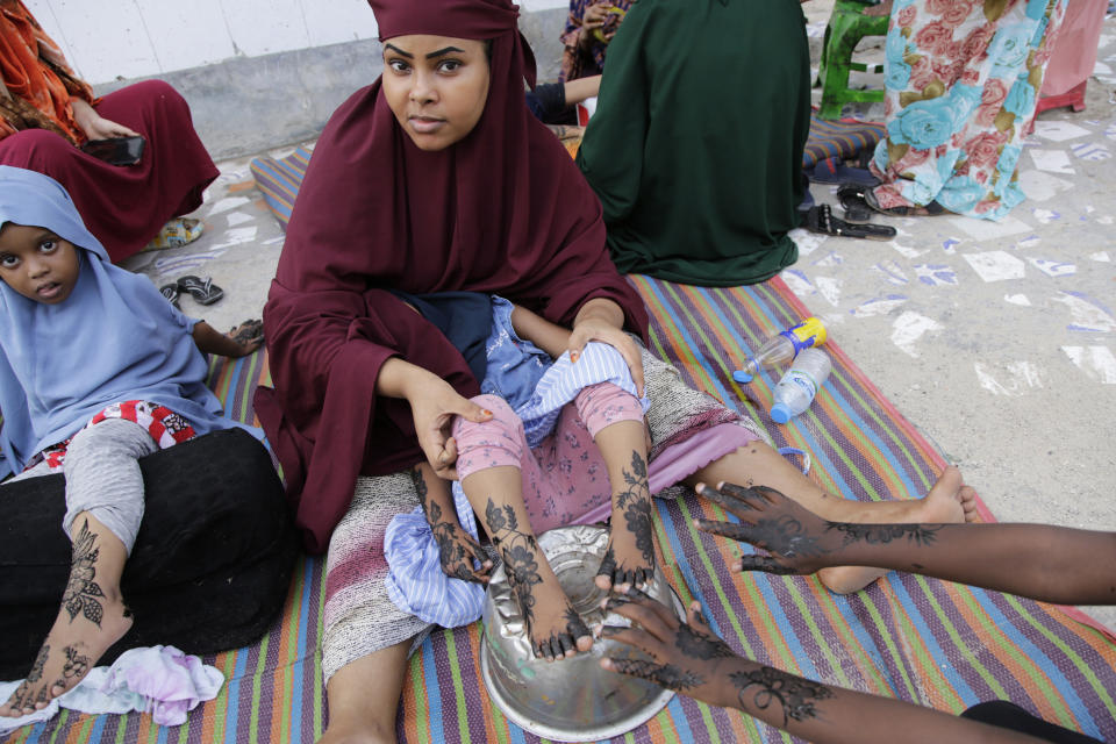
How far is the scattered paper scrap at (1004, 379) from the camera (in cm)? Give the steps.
Endpoints: (977, 380), (1040, 378)
Actual size ≈ 23.6 cm
Size in pixels = √((1040 - 977)² + (380 - 378)²) = 63 px
Focal length ≈ 680 px
Depth = focal length · actual size / size in pixels = 680 · 23.6 / 63 = 254.7 cm
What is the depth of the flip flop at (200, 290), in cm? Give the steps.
Endpoints: (182, 277), (219, 301)
Actual size ≈ 22.9 cm
Size in pixels = √((219 - 182)² + (301 - 277)²) = 44 px
Depth = focal length · actual size / size in pixels = 680 · 22.9 / 44 = 353.9 cm
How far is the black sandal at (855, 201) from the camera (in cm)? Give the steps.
Endpoints: (839, 187), (869, 221)
Actual size ≈ 24.5 cm
Size in pixels = √((869 - 839)² + (221 - 187)²) = 45 px
Depth = focal length · actual size / size in pixels = 680 · 24.5 / 45 = 370.2 cm
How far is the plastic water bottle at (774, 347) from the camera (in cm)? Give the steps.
Endpoints: (732, 375), (825, 326)
Actual size ≈ 40.9 cm
Size in pixels = √((825 - 732)² + (375 - 326)²) = 105 px
Depth = focal length · actual size / size in pixels = 680 · 40.9 / 105 = 264.9 cm
